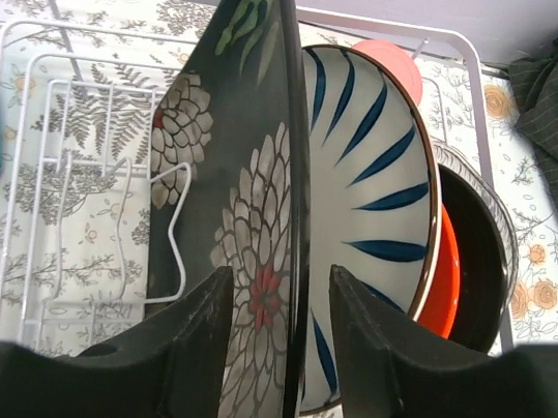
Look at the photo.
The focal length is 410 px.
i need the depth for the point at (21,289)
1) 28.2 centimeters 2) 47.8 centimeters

1)

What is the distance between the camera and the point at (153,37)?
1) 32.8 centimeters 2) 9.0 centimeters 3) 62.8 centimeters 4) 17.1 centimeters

1)

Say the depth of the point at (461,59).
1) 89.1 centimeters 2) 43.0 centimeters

2)

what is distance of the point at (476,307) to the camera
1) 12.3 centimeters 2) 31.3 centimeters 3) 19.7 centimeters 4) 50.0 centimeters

3)

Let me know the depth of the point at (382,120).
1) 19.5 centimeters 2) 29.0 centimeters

1)

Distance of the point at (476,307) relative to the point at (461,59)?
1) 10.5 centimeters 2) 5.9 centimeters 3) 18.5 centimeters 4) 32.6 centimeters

4)

